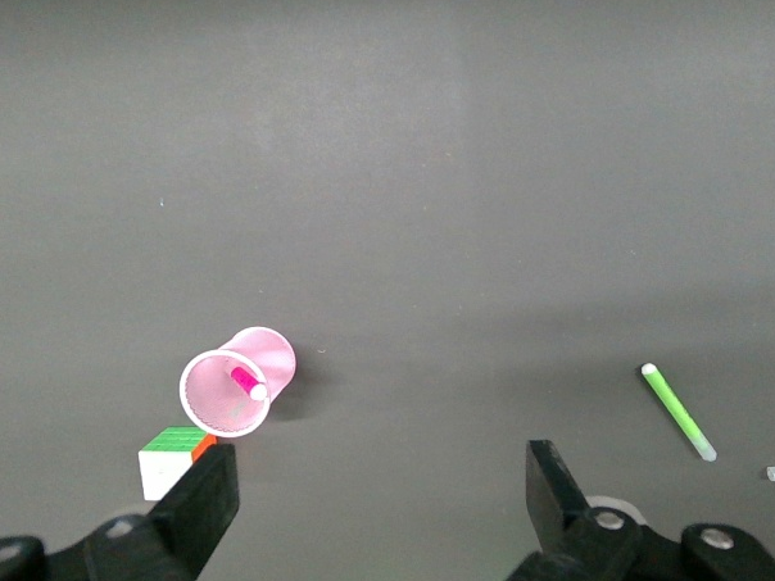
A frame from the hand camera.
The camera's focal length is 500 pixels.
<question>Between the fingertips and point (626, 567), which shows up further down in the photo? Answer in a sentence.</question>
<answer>Point (626, 567) is further down in the photo.</answer>
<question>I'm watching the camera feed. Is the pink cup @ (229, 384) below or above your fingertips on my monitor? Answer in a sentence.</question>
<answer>The pink cup @ (229, 384) appears above the fingertips in the 2D image.</answer>
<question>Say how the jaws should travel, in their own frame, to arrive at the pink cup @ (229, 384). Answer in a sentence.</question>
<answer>The hand-frame displacement from the fingertips to the pink cup @ (229, 384) is 19.1 cm left, 7.6 cm down and 36.5 cm forward.</answer>
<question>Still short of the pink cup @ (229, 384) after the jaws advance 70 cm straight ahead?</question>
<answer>no</answer>
